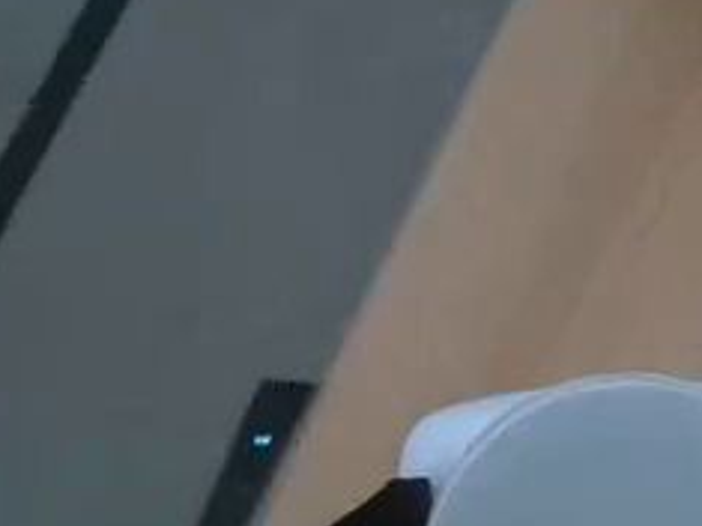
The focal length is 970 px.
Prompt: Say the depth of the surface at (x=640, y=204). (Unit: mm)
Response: Somewhere near 231 mm.

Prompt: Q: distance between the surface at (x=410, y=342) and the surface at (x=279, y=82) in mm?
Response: Estimated: 1237 mm.

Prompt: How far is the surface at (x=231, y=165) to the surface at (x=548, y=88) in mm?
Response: Just about 1194 mm.

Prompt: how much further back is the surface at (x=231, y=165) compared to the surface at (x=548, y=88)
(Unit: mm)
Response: Close to 1173 mm.

